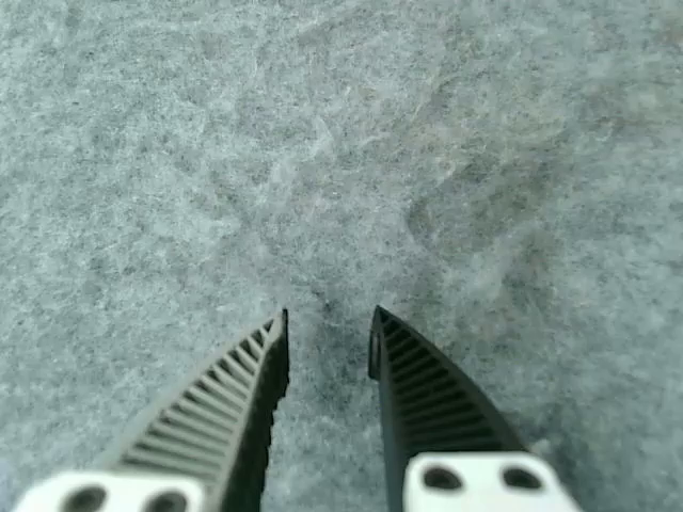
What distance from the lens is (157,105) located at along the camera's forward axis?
0.17 m

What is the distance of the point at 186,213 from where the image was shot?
6.35 inches

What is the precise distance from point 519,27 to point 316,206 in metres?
0.10

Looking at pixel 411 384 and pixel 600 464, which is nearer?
pixel 411 384

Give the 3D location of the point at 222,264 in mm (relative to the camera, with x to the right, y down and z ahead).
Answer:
(-38, 1, 155)

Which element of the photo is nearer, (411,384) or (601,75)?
(411,384)

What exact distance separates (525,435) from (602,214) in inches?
2.86

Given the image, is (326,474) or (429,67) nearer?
(326,474)

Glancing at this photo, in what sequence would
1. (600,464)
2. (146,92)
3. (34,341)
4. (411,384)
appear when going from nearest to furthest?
(411,384)
(600,464)
(34,341)
(146,92)

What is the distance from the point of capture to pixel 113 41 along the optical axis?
0.608 feet

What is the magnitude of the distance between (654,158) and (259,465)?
152mm

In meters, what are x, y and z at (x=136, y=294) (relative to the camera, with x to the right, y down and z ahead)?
(-0.065, 0.011, 0.154)

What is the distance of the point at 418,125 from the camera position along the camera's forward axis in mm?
165

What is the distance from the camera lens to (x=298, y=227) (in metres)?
0.16

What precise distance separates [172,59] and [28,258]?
87mm

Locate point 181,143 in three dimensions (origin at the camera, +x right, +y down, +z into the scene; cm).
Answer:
(-5.6, -4.1, 16.9)

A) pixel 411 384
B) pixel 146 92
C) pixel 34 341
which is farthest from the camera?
pixel 146 92

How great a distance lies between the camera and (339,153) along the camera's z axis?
0.16 metres

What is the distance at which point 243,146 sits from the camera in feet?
0.55

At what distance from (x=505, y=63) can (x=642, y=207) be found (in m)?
0.07

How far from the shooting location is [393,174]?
16.0 centimetres

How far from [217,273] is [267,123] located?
56 millimetres

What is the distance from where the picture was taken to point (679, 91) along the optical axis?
0.16 metres
